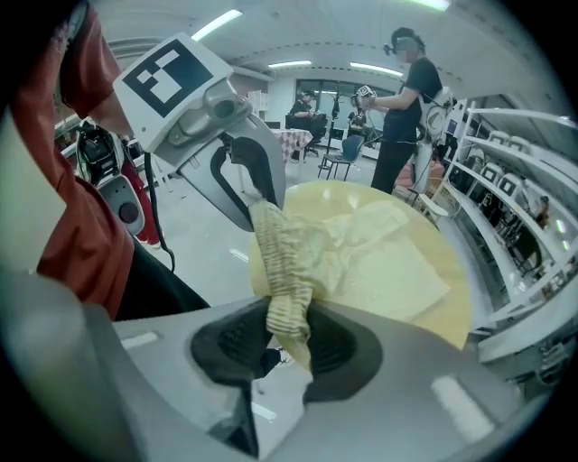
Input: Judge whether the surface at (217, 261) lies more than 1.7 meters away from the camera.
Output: no
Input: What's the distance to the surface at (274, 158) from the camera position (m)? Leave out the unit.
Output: 0.131
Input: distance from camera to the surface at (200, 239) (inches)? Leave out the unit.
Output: 45.2
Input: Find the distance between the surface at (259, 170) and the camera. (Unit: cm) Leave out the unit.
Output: 14.8
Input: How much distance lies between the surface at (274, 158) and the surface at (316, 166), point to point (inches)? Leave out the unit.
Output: 117.0
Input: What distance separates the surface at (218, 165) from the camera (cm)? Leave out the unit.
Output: 12.8
